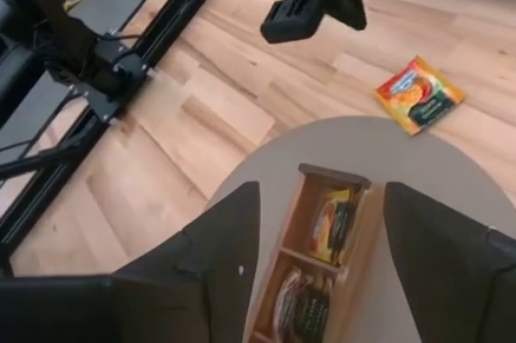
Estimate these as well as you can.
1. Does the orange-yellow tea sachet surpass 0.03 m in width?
yes
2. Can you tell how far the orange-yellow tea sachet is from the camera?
0.403 m
